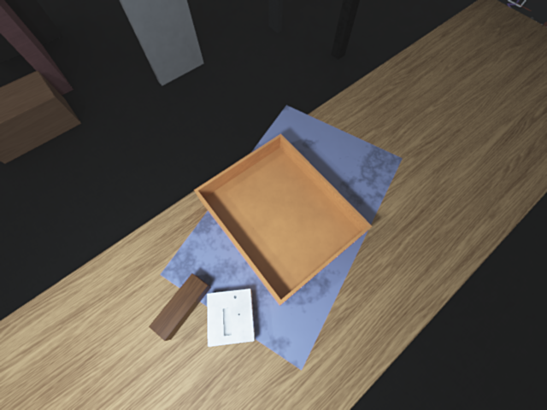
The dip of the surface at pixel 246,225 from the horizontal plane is 0 degrees.
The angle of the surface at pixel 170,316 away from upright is 90 degrees.
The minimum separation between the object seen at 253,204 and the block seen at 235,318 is 3 centimeters.
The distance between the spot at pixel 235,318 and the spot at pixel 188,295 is 10 centimeters.
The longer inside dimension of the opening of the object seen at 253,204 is 28 centimeters.
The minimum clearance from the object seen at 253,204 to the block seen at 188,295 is 9 centimeters.
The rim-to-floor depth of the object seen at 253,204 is 4 centimeters.
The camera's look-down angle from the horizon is 67 degrees.
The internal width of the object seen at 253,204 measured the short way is 23 centimeters.
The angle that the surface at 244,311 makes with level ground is 1 degree.
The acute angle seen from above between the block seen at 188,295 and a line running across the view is 55 degrees.
